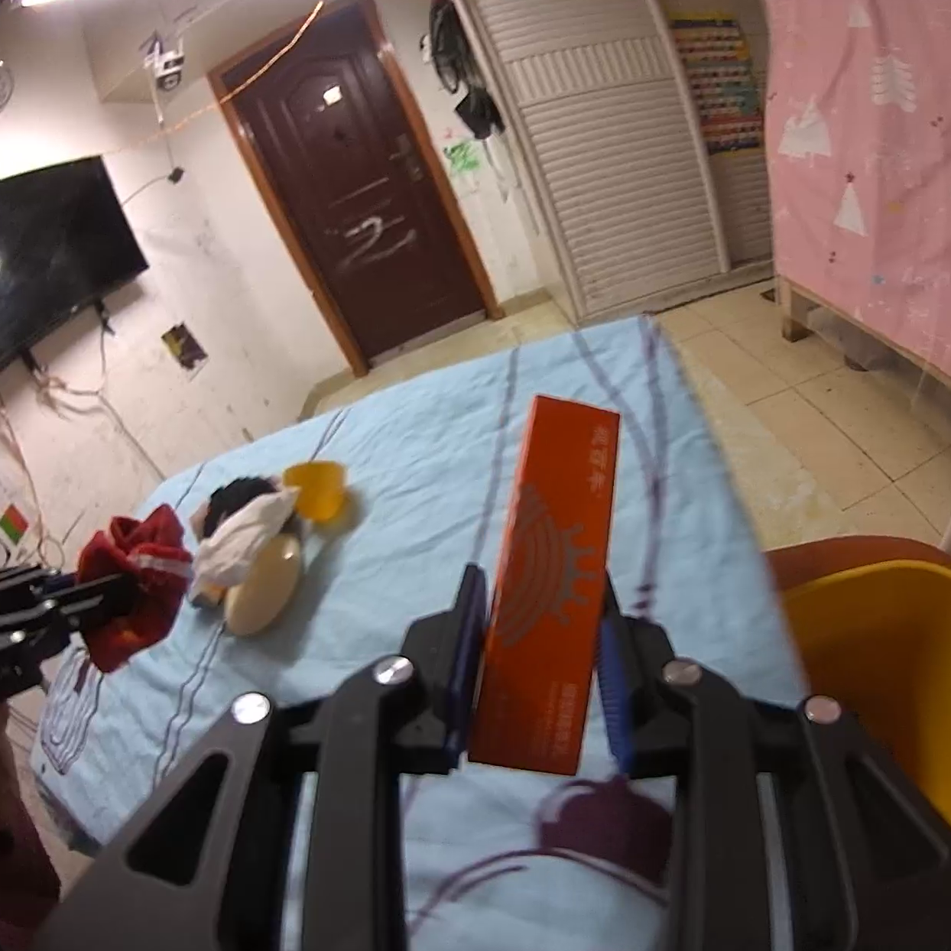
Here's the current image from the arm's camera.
**If a spotlight crossed the photo starting at the right edge, would it light the yellow cup before or after lighting the centre?**
after

**Looking at this photo directly, which side of the picture is the yellow cup on, left or right?**
left

**Does the part of the red cloth located at <152, 611> fall inside the left half of the frame?**
yes

